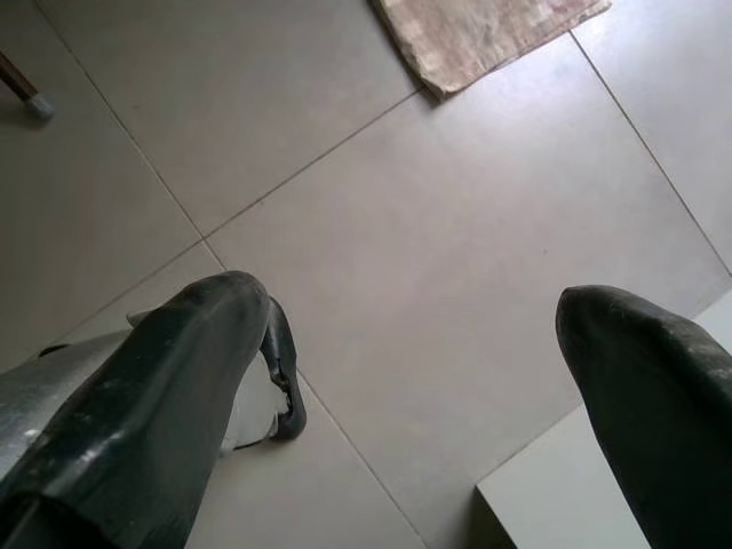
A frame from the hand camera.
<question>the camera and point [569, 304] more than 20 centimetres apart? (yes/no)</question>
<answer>no</answer>
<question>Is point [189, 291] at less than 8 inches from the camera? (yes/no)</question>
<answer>yes</answer>
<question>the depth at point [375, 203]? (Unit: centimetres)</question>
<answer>Point [375, 203] sits about 63.8 centimetres away.</answer>
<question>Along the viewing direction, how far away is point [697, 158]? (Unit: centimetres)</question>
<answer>The camera is 65.7 centimetres from point [697, 158].</answer>
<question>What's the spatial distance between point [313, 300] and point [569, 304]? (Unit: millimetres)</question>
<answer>I get 551 millimetres.</answer>
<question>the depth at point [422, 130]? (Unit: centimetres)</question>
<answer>Looks like 63.8 centimetres.</answer>
